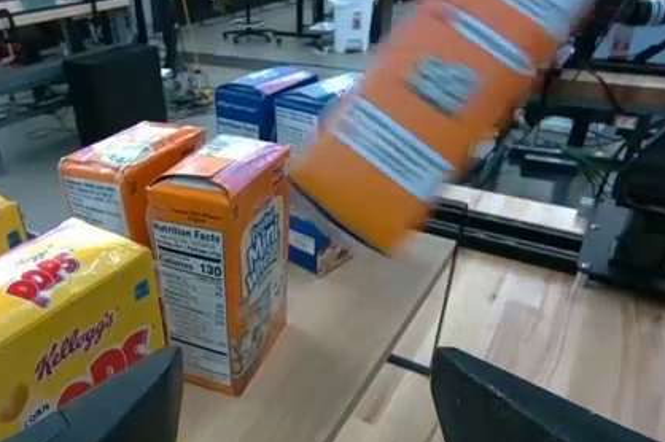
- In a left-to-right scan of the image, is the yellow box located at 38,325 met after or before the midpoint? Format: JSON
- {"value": "before"}
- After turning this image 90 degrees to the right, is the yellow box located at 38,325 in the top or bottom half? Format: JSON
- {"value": "top"}
